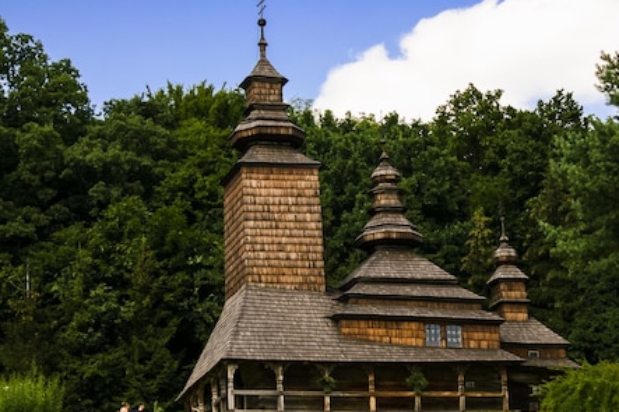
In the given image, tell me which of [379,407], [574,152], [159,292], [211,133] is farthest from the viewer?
[211,133]

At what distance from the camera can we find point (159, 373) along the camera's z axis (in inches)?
1936

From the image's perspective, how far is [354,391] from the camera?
139 feet

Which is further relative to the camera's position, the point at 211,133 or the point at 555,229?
the point at 211,133

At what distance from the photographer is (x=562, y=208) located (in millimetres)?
56918

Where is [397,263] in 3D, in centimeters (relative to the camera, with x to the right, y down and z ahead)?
(317, 206, 4571)

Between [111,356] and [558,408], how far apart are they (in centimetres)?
1964

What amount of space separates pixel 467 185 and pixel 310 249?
20549 mm

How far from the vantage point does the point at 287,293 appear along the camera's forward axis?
4426 centimetres

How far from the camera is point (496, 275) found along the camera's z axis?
49271mm

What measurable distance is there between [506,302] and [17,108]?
25091 mm

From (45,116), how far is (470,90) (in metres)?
25.7

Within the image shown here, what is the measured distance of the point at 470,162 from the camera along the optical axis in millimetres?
70519

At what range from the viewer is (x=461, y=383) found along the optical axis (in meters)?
43.3

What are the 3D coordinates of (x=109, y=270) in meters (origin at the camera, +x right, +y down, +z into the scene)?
(-8.23, 2.65, 52.64)

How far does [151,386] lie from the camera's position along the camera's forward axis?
48570mm

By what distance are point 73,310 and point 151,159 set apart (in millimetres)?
11441

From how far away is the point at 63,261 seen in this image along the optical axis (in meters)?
53.3

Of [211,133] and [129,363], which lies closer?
[129,363]

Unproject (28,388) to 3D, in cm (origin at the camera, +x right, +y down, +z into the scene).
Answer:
(-644, 419, 2937)

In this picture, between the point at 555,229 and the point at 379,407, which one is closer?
the point at 555,229

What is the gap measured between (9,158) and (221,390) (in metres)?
20.2

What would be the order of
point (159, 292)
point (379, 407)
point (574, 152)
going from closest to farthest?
point (574, 152)
point (379, 407)
point (159, 292)
